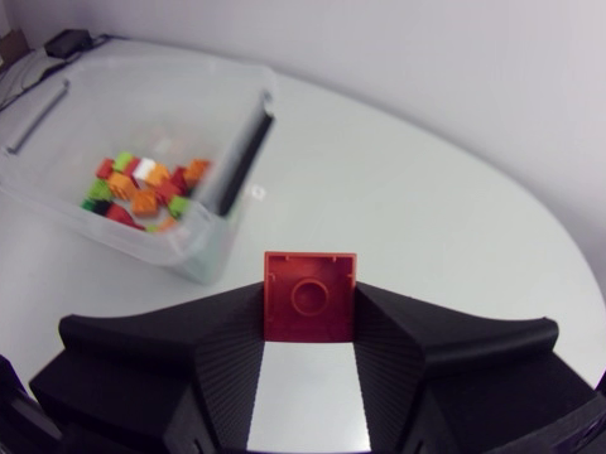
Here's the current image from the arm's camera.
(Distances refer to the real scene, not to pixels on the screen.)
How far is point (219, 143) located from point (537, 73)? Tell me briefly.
About 45.6 cm apart.
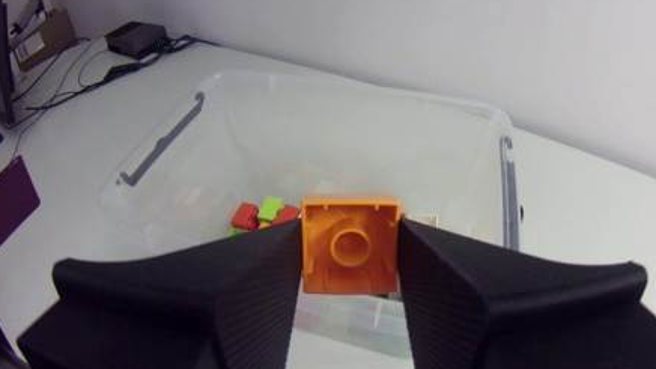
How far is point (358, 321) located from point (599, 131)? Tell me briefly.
About 51.2 cm apart.
